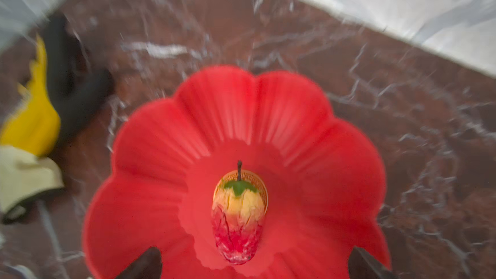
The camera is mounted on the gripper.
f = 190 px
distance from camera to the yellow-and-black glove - 9 inches
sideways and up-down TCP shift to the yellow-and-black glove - left 9 inches, up 1 inch
